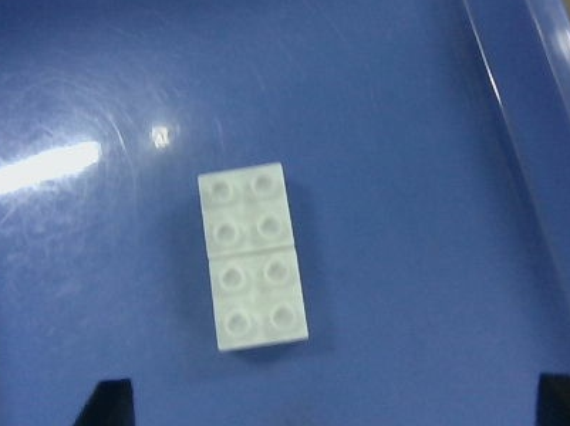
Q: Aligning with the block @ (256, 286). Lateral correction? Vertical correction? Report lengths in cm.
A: Left by 2.1 cm and up by 0.3 cm
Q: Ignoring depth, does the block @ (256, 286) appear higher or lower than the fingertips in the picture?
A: Higher
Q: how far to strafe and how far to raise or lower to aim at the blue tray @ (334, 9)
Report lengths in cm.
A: Right by 1.0 cm and up by 10.6 cm
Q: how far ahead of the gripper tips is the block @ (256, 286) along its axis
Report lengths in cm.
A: 7.4 cm
